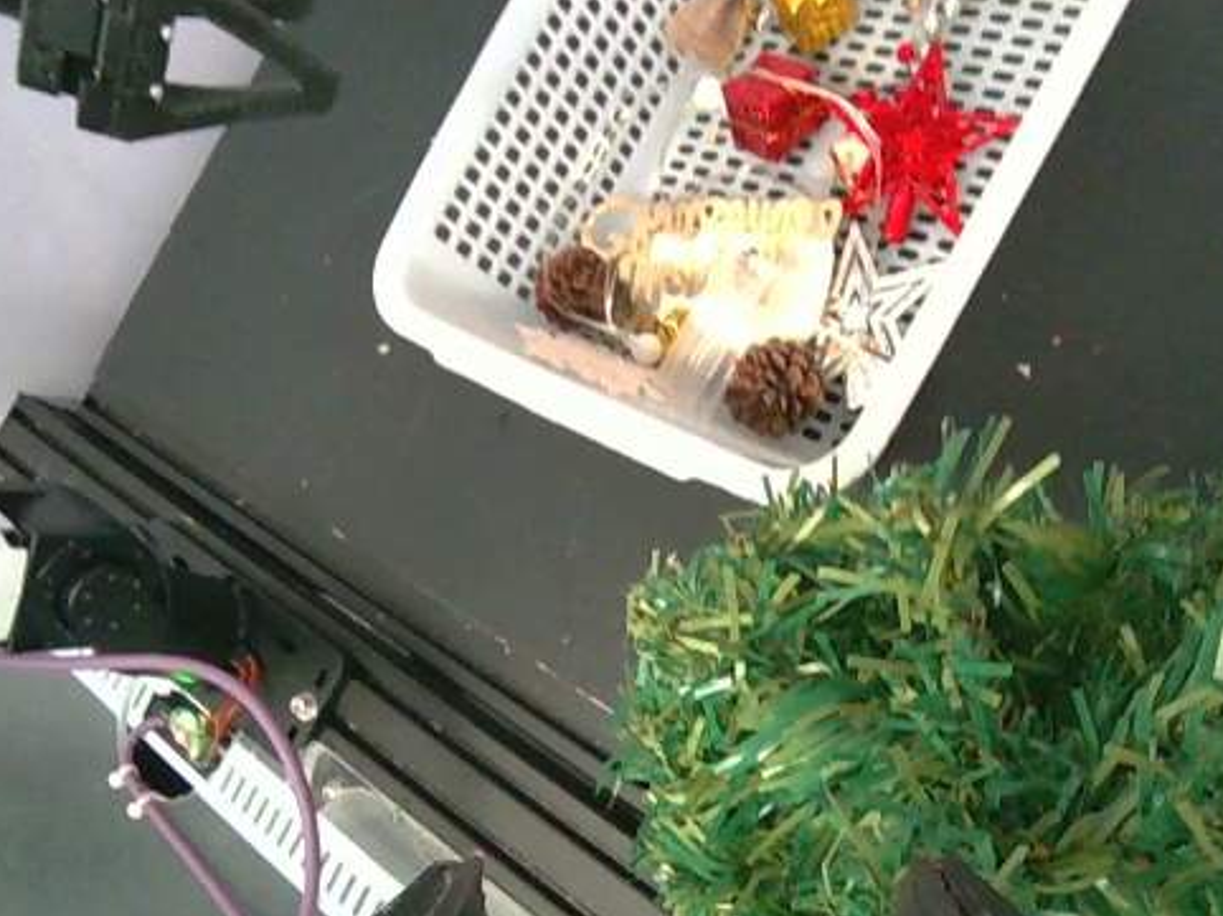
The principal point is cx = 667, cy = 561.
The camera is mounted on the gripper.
Suppose the camera sits at the origin with axes x right, y down, z forward. Where, in cm, is the red foil ornament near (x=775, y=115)?
(5.1, -21.0, 46.5)

